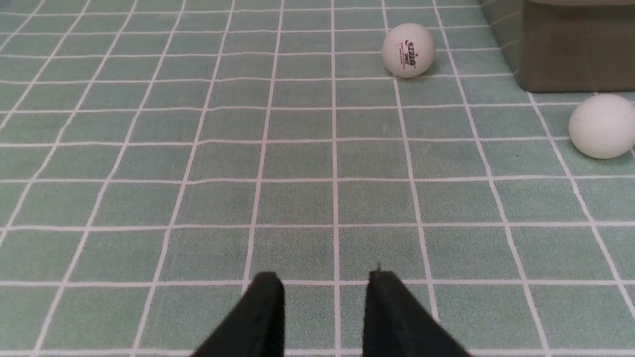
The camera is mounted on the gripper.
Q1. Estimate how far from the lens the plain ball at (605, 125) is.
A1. 33 centimeters.

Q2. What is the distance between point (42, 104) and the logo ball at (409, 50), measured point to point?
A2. 28 centimeters or so.

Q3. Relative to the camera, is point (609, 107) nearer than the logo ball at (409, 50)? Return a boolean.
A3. True

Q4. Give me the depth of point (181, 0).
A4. Estimated at 54 centimeters.

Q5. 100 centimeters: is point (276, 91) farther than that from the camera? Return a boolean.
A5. False

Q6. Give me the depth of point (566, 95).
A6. Roughly 40 centimeters from the viewpoint.

